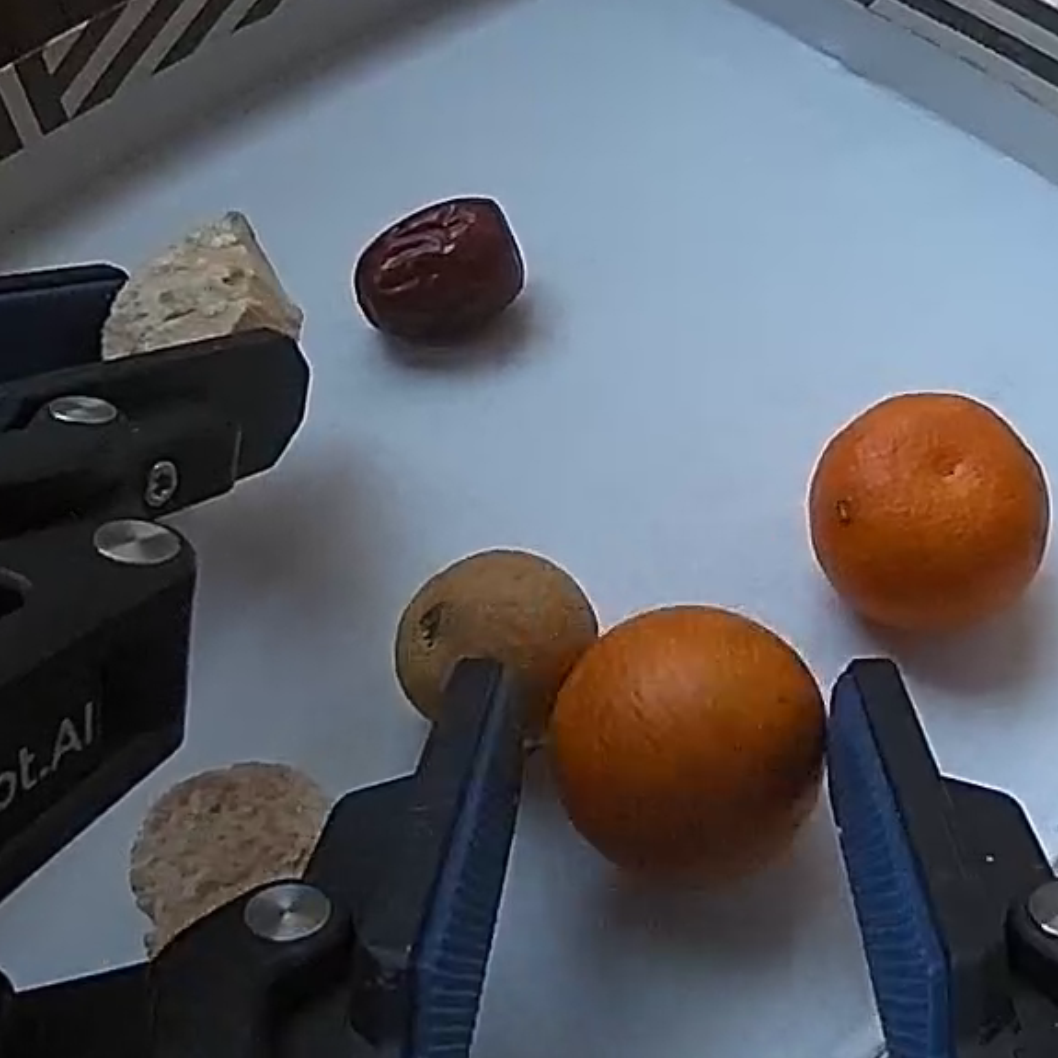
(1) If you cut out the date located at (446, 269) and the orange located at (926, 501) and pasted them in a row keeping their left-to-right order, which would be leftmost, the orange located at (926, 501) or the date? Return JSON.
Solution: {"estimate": "the date"}
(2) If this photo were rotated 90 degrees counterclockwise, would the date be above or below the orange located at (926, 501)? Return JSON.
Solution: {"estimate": "below"}
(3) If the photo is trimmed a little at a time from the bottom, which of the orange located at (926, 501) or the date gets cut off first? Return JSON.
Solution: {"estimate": "the orange"}
